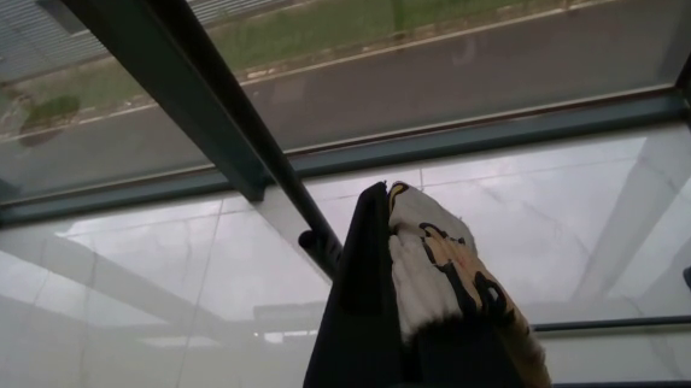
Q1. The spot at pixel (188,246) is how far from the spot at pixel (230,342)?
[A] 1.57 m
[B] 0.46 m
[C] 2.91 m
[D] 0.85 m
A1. B

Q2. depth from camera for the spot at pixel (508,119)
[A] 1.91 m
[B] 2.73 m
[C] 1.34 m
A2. C

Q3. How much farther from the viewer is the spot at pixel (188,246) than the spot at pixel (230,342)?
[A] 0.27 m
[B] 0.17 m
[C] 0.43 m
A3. A

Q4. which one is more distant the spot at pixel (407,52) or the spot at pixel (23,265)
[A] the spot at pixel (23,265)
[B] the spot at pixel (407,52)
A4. A

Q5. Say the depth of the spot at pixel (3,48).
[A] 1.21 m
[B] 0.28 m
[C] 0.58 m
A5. A

